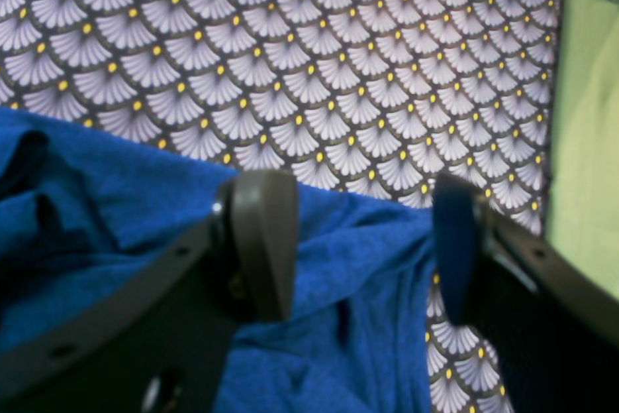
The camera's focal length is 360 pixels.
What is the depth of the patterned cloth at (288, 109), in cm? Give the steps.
True size ~ 36.9 cm
Edge pixels: (26, 109), (550, 109)
Apparent size = 550 - 26 = 524 px
Distance from the camera = focal length * true size / apparent size = 360 * 36.9 / 524 = 25.4 cm
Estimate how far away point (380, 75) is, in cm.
27.2
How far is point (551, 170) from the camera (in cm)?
30.1
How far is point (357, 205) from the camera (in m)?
0.232
